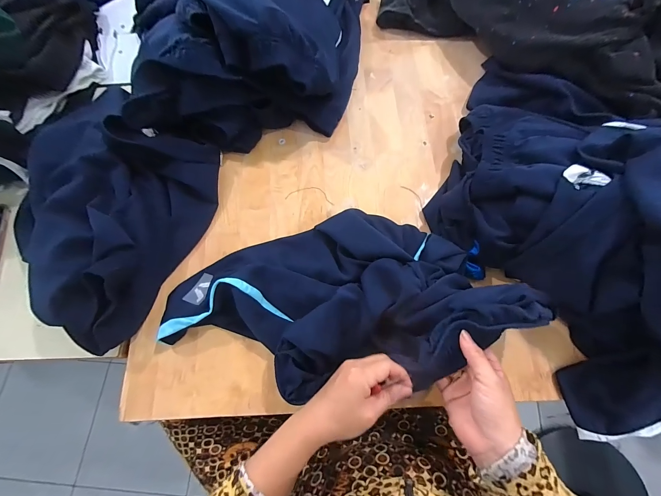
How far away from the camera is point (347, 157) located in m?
0.52

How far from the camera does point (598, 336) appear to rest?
0.36 m

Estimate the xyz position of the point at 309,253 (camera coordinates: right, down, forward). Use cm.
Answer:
(-3.1, 0.8, 43.5)

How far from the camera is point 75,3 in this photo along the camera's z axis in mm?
654

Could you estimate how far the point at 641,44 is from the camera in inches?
16.46

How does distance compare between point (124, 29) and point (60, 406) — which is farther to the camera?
point (60, 406)

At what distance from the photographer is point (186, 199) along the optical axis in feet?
1.62

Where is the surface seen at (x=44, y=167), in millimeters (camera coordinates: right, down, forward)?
(-441, -123, 448)

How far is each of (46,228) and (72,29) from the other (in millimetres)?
489

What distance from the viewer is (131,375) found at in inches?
16.38

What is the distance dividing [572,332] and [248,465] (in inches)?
17.41

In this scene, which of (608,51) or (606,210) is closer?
(606,210)

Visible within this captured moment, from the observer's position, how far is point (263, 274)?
0.40 meters

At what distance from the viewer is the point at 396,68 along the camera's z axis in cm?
58.5

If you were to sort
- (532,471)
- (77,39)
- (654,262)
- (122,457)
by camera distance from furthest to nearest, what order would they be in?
1. (122,457)
2. (77,39)
3. (654,262)
4. (532,471)

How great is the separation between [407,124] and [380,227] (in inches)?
9.20

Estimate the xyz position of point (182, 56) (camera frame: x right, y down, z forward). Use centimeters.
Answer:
(-22.5, -29.1, 44.3)

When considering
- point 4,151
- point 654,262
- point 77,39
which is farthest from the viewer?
point 77,39

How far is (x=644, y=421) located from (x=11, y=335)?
2.883 feet

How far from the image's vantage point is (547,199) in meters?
0.34

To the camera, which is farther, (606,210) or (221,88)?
(221,88)

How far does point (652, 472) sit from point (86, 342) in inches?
61.75

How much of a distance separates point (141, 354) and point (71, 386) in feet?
4.29
